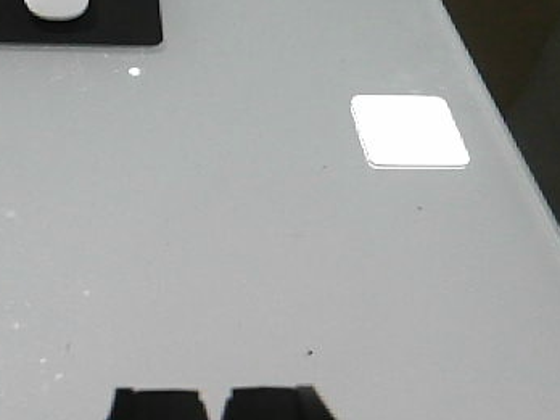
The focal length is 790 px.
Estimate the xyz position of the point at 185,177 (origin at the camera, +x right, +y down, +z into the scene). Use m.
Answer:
(-0.070, -0.024, 0.584)

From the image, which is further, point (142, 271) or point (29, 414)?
point (142, 271)

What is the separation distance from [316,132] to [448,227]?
130 millimetres

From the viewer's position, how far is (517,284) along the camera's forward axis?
56.0cm

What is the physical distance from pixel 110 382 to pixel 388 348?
175 mm

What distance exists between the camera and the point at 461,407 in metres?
0.484

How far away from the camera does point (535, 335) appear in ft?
1.745

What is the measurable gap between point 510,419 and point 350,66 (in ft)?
1.130

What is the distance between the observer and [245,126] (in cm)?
63.4

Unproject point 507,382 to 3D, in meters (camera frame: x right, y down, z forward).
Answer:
(0.139, 0.106, 0.502)

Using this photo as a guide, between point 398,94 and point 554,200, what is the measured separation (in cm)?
43.4

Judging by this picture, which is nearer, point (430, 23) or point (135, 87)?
point (135, 87)

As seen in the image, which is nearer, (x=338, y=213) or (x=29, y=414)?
(x=29, y=414)

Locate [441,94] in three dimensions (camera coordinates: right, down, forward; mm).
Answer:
(137, -99, 700)

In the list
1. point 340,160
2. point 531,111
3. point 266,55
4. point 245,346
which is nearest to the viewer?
point 245,346

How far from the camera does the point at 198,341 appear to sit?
486 mm

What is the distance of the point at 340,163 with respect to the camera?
621 millimetres

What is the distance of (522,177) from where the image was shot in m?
0.638

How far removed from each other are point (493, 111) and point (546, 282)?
0.602 feet

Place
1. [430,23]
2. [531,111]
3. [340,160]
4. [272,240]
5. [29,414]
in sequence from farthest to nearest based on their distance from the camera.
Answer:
[531,111]
[430,23]
[340,160]
[272,240]
[29,414]

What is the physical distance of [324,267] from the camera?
54.4cm

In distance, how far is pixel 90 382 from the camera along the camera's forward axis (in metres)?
0.454

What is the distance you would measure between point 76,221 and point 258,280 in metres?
0.133
